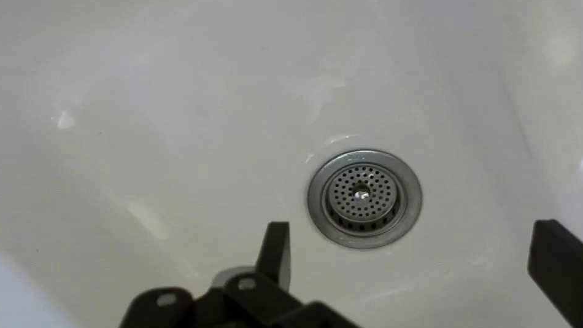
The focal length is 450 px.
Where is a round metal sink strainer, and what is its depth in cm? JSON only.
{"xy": [365, 188], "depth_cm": 44.5}
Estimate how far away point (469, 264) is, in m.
0.479
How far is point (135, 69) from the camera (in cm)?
39.1
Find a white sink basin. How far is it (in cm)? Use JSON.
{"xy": [158, 84], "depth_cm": 39.7}
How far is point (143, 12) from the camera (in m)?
0.369
